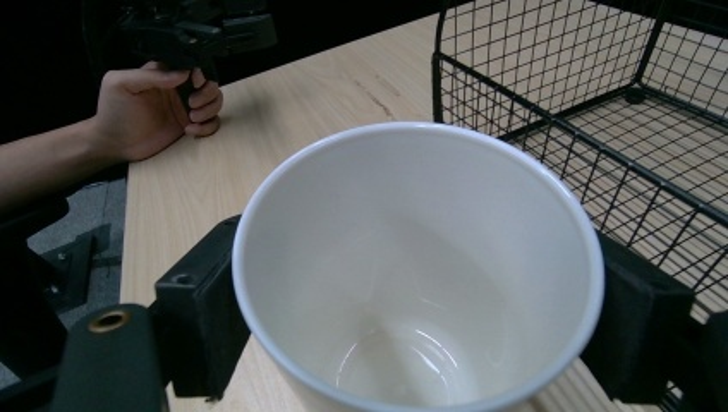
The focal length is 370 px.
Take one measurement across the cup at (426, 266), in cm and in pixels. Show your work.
Actual size ~ 6.2 cm
Edge pixels: (232, 266), (601, 266)
Size in pixels = 601 - 232 = 369 px
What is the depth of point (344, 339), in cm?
11.5
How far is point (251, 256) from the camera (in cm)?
7.1
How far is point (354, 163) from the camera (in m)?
0.090
